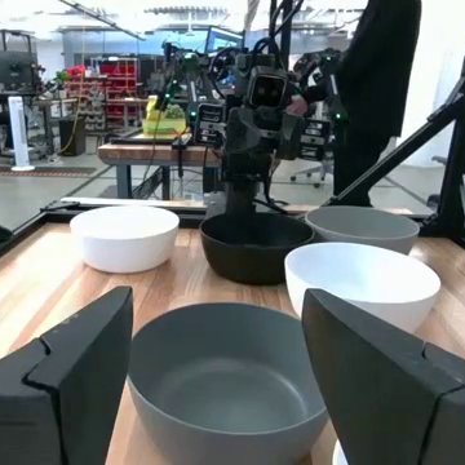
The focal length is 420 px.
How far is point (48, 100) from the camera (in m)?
4.725
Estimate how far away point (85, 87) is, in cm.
473.7
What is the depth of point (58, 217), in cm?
79.0
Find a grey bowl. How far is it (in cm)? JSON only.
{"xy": [358, 225], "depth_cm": 67.6}
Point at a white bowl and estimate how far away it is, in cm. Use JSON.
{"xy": [131, 249], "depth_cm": 56.2}
